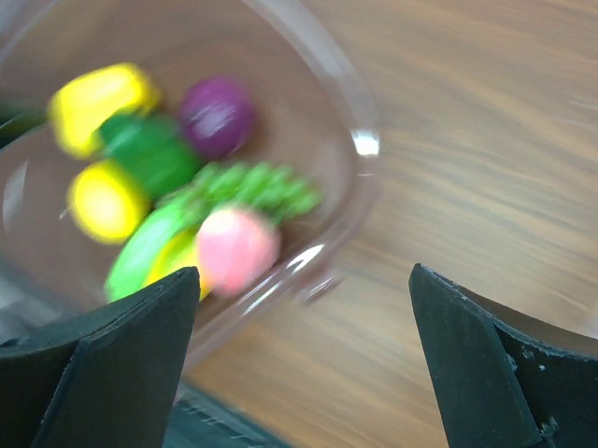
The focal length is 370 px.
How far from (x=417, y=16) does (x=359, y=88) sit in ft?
0.29

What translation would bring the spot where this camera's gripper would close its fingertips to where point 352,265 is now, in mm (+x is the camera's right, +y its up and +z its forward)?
(50, -20, 239)

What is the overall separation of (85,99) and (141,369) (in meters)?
0.36

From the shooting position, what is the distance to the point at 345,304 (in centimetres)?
39.3

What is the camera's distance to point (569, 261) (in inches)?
13.80

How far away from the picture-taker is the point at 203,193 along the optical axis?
0.36m

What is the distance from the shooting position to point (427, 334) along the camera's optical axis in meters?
0.13

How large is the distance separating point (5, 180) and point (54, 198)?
0.251ft

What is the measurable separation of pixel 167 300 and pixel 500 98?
36.4 cm

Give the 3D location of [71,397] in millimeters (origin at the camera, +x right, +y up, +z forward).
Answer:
(-45, -32, 69)

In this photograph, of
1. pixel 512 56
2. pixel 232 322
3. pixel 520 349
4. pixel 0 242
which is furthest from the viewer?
pixel 0 242

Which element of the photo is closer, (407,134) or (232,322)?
(407,134)

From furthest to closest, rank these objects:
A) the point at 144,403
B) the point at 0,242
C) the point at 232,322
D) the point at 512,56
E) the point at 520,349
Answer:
the point at 0,242, the point at 232,322, the point at 512,56, the point at 144,403, the point at 520,349

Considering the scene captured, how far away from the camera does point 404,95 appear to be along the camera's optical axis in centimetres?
36.9

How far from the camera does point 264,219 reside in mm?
363

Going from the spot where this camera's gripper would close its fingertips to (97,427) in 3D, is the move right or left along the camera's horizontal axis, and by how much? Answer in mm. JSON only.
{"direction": "left", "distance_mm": 44}

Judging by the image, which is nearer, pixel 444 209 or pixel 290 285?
pixel 444 209

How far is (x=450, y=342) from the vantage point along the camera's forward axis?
0.11 meters

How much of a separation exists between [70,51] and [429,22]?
1.343ft

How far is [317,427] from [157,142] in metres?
0.35

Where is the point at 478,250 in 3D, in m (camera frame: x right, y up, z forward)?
(0.172, -0.021, 0.365)

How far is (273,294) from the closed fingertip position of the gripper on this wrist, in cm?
26.5

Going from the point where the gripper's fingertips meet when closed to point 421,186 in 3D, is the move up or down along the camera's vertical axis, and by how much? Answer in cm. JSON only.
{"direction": "up", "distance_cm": 6.2}

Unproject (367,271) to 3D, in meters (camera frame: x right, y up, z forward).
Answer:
(0.064, -0.043, 0.386)

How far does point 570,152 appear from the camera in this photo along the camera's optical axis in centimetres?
34.5

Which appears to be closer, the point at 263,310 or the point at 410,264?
the point at 410,264

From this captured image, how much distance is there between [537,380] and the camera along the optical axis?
0.07 m
